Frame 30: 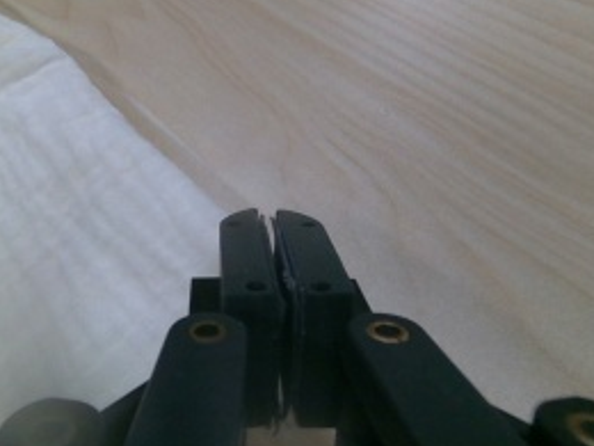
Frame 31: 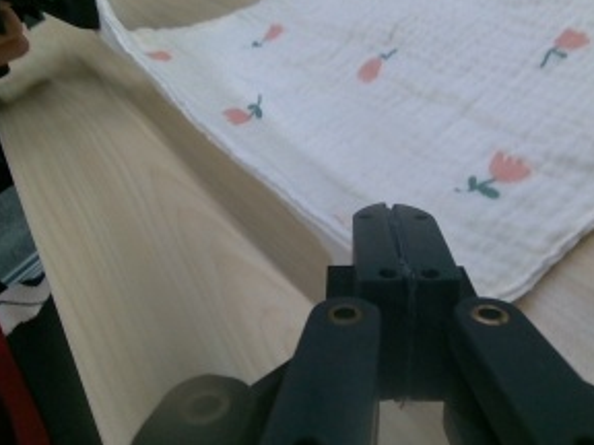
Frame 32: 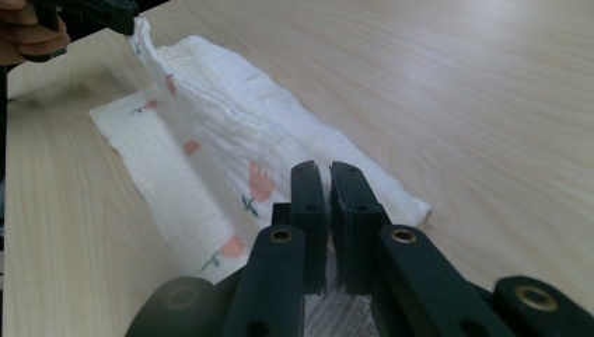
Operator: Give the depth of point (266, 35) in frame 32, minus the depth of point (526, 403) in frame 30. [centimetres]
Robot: 24.0 centimetres
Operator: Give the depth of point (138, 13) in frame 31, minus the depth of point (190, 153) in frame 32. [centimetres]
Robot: 16.4 centimetres
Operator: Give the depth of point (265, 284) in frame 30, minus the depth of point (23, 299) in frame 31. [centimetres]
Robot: -27.9 centimetres
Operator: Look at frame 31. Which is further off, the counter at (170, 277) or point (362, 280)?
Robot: the counter at (170, 277)
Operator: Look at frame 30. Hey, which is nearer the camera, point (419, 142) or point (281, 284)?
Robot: point (281, 284)
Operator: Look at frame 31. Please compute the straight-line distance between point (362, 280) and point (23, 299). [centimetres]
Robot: 35.3 centimetres
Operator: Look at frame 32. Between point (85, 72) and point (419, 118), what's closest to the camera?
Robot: point (419, 118)
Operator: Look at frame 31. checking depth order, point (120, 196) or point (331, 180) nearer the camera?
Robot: point (331, 180)
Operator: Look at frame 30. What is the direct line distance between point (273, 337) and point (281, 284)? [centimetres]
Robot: 1.1 centimetres
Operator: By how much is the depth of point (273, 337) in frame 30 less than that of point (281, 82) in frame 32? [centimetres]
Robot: 20.6 centimetres
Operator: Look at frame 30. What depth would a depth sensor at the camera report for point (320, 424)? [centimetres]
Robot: 7.8 centimetres
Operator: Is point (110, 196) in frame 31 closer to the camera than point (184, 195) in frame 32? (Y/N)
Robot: N
